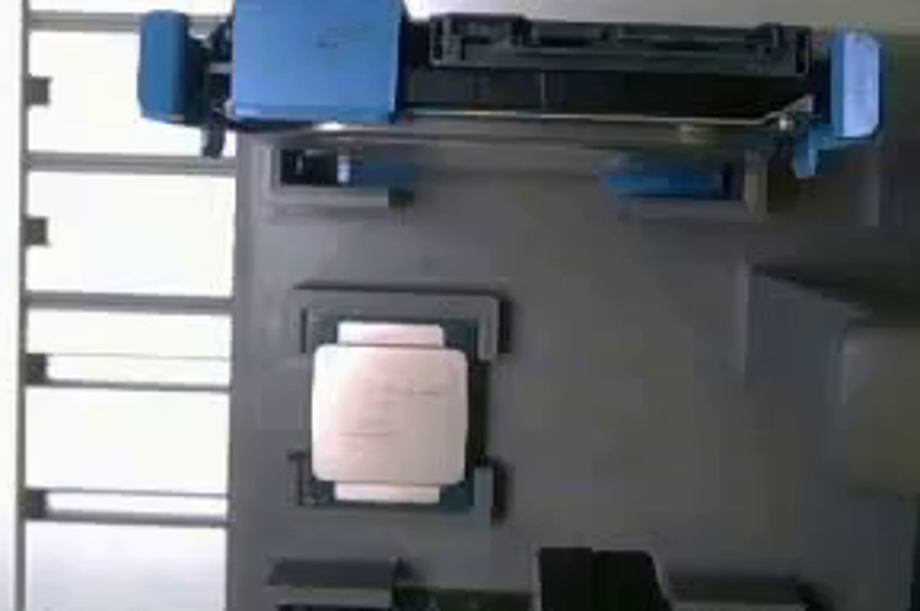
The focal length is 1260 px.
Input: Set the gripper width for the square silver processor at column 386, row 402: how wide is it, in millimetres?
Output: 41 mm.
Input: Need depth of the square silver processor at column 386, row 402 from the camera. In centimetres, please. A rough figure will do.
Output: 34 cm.
